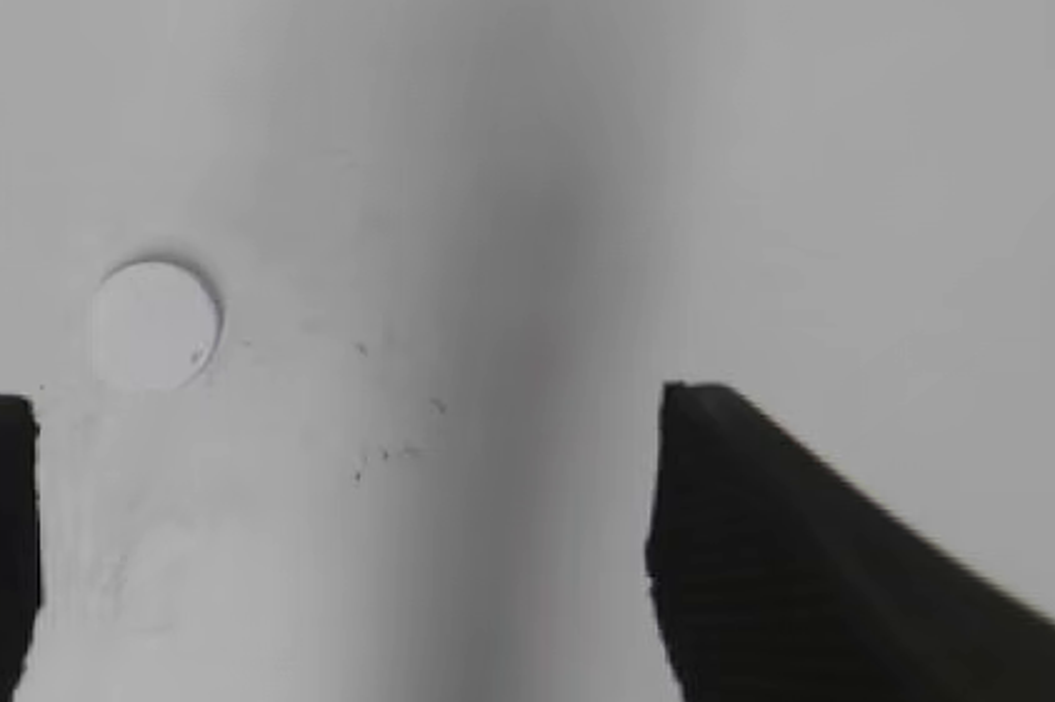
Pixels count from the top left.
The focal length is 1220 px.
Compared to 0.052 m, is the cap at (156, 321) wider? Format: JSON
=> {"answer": false}
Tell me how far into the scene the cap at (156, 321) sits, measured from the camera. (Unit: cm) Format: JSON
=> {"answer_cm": 36.6}
